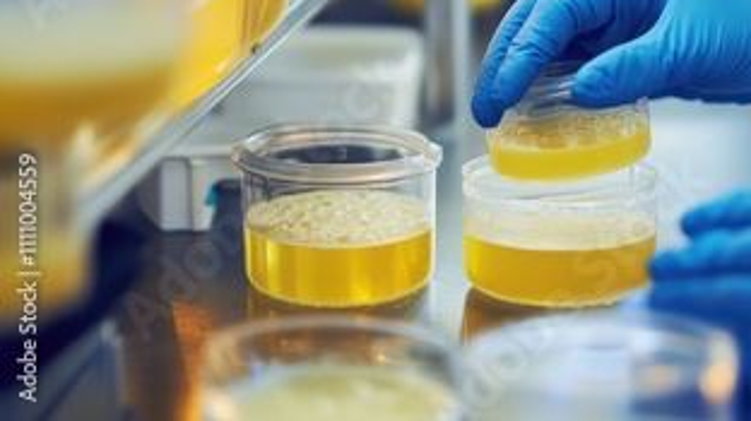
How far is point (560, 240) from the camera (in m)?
0.753
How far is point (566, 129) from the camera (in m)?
0.745
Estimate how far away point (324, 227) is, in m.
0.761
